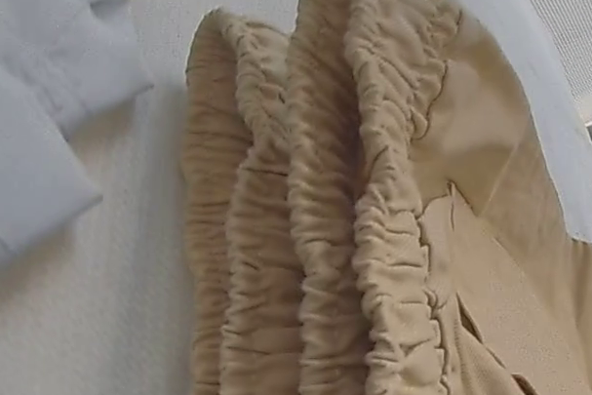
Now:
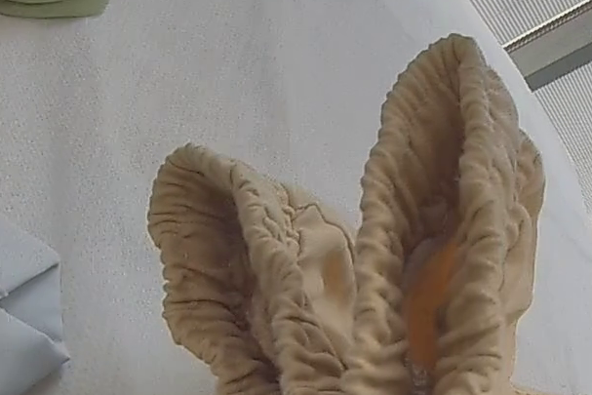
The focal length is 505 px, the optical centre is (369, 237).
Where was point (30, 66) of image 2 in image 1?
out of view
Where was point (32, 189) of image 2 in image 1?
out of view
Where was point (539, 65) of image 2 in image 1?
out of view
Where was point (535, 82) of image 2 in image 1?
out of view
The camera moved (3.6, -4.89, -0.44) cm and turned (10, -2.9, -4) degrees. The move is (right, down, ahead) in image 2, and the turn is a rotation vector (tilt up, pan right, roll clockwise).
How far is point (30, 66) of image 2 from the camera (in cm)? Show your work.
In image 1: out of view, so can't triangulate
Depth by eye ≈ 13.7 cm
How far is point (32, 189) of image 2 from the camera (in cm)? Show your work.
In image 1: out of view, so can't triangulate
Depth by eye ≈ 12.6 cm
